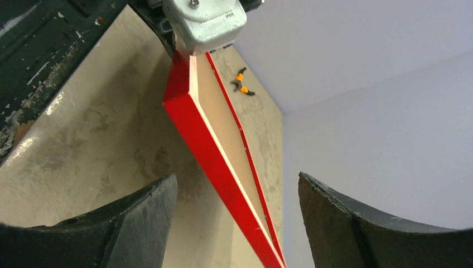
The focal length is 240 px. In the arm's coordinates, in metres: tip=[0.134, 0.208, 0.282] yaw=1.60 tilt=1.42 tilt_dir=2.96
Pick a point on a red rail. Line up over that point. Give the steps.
Red rail: at (206, 146)
Spot straight below the gripper: (50, 221)
Gap right in the picture ≈ 0.002 m
Gap up in the picture ≈ 0.033 m
Picture right, in the arm's axes = (cos(yaw), sin(yaw)) = (cos(1.60), sin(1.60)) = (-0.029, 1.000)
Picture up, in the arm's axes = (-sin(yaw), cos(yaw)) = (-1.000, -0.029)
Move = gap right * picture right + gap up * picture up = 0.002 * (-0.029, 1.000) + 0.033 * (-1.000, -0.029) = (-0.033, 0.001) m
Goal = tip + move = (0.134, 0.208) + (-0.033, 0.001) = (0.101, 0.209) m
Length of the move = sqrt((-0.033)^2 + 0.001^2) = 0.033 m
Lined up already (within 0.02 m)? 0.033 >= 0.02, so no
